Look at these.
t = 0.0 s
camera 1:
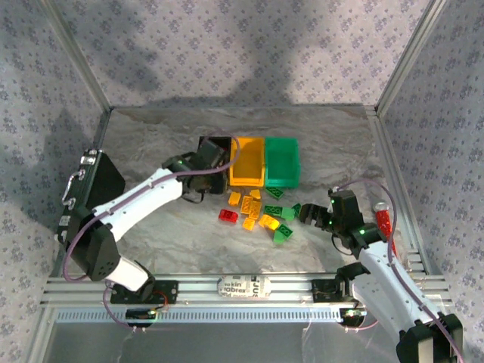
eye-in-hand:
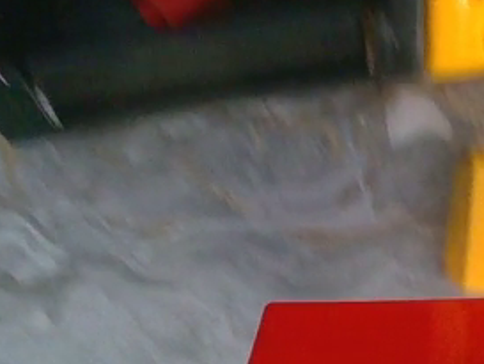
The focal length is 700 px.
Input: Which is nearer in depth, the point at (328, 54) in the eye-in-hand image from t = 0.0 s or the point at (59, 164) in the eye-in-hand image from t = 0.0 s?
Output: point at (328, 54) in the eye-in-hand image from t = 0.0 s
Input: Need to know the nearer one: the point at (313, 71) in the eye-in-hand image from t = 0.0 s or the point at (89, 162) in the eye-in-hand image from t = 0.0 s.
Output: point at (313, 71) in the eye-in-hand image from t = 0.0 s
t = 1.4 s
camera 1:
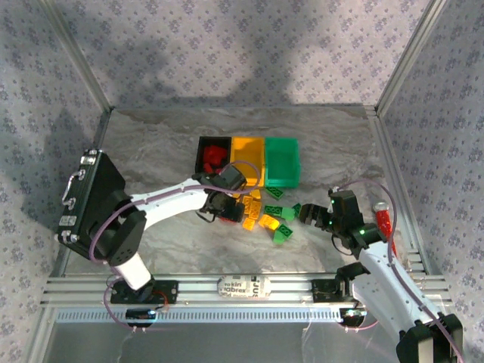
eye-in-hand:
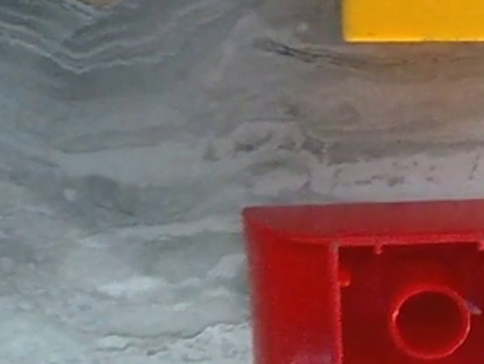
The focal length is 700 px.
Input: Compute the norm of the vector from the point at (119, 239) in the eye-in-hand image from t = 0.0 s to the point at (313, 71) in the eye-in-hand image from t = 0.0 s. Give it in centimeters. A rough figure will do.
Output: 9
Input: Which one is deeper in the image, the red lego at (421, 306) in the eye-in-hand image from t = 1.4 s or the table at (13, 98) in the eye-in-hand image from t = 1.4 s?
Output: table
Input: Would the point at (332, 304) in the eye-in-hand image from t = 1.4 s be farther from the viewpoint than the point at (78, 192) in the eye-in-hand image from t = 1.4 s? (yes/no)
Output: no
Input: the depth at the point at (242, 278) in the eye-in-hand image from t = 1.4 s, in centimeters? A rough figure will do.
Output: 14
